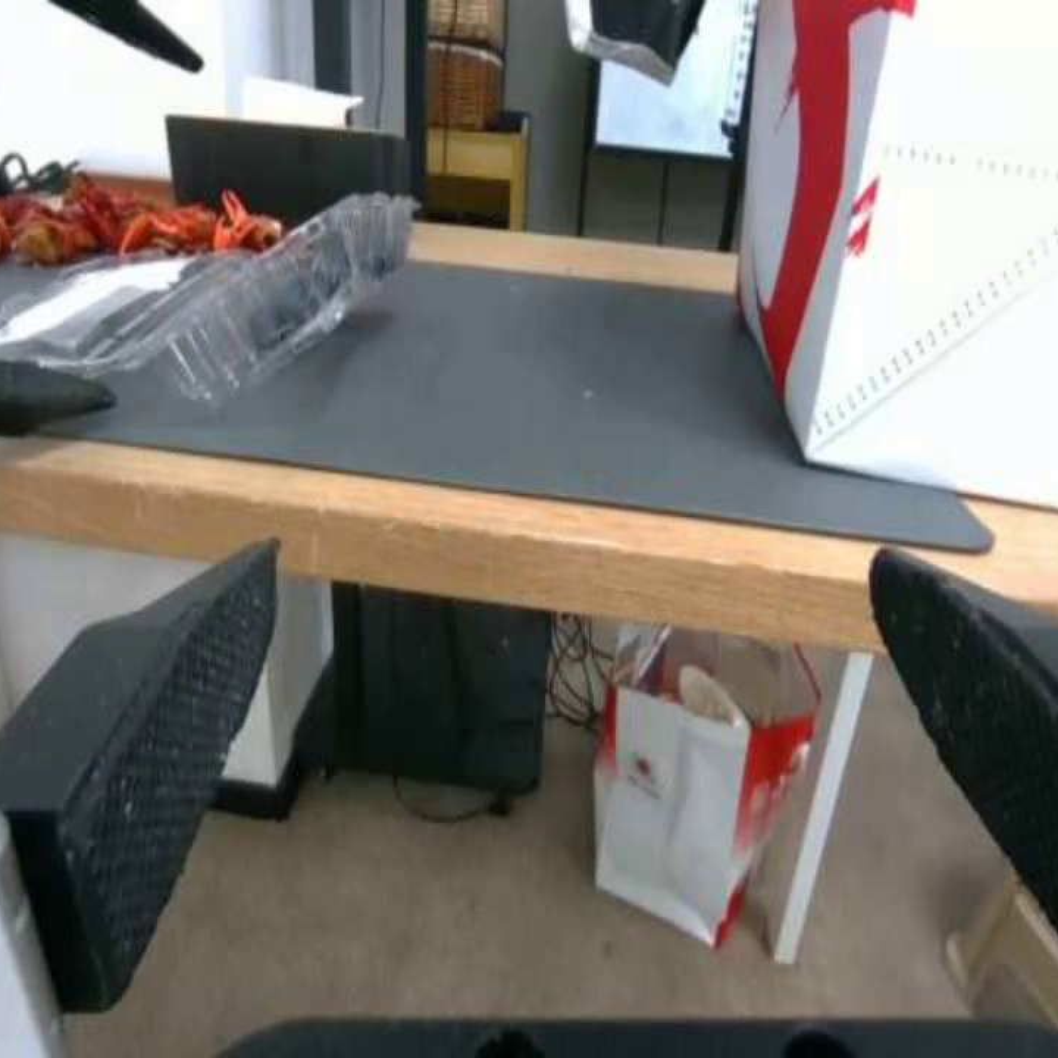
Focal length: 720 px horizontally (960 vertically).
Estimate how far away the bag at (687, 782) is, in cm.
104.3
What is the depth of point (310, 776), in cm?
128.5
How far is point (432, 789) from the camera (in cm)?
128.5
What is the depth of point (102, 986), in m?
0.07
